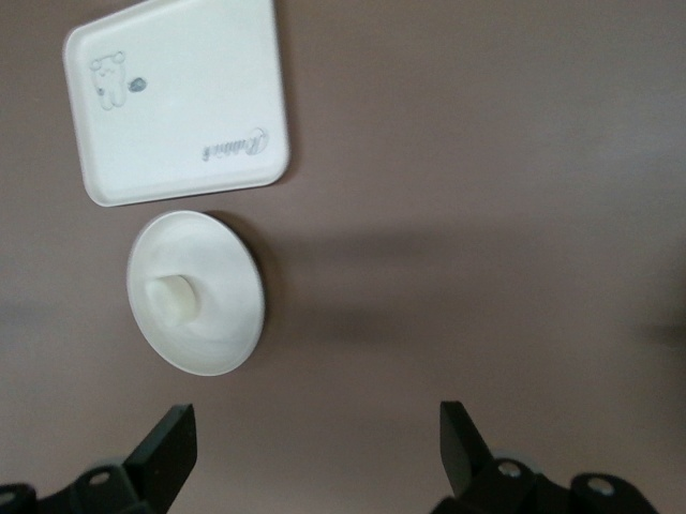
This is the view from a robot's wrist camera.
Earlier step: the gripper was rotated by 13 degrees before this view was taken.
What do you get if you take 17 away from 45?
28
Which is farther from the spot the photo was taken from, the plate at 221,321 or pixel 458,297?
The plate at 221,321
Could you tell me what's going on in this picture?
A white rectangular tray-like item with a small bear drawing and a round white lid-like object with a knob lie on a brownish surface, with black gripper fingers at the bottom edge.
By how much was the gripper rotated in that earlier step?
It was rotated by 13 degrees.
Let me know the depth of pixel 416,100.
37.7 centimetres
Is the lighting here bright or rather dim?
Rather dim, with soft shadows
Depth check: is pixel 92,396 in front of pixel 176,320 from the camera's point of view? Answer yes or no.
No
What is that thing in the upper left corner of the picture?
A white rectangular tray or lid
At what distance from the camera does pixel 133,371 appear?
58.0 centimetres
